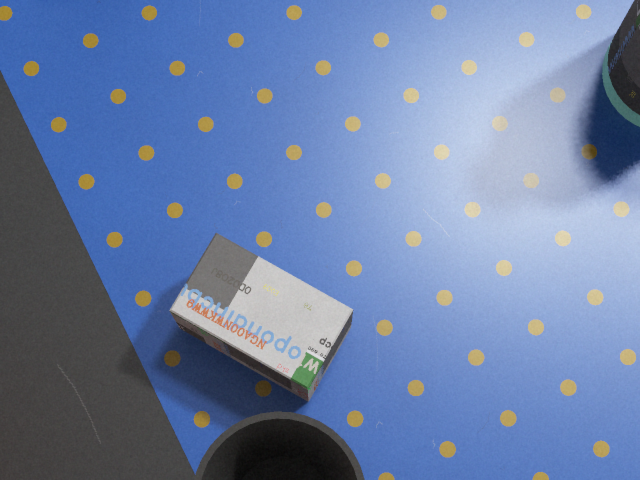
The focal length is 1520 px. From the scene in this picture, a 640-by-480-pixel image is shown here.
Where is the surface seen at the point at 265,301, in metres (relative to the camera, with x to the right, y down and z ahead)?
(-0.024, 0.027, 0.673)

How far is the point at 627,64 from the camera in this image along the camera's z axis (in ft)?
2.300

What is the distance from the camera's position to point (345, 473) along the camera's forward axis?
657 millimetres

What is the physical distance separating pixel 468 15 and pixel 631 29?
4.03 inches

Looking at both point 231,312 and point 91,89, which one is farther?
point 91,89

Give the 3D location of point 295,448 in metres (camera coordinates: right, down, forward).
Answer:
(-0.011, 0.094, 0.690)

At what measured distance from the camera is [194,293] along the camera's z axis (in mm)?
673

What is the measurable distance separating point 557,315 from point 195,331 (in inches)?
6.81

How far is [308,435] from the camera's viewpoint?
65.9cm

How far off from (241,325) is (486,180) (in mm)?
151

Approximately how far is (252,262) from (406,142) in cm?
11.5

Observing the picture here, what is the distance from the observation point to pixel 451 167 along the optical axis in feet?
2.434

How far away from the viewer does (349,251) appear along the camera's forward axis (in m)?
0.733

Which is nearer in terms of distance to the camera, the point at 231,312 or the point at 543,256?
the point at 231,312

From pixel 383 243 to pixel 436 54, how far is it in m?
0.099

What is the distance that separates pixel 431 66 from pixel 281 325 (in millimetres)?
165

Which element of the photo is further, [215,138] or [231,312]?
[215,138]

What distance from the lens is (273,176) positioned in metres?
0.741

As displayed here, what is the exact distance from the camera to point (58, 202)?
0.739 m

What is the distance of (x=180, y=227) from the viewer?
0.736 metres

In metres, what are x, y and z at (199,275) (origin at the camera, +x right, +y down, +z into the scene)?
(-0.053, 0.016, 0.675)
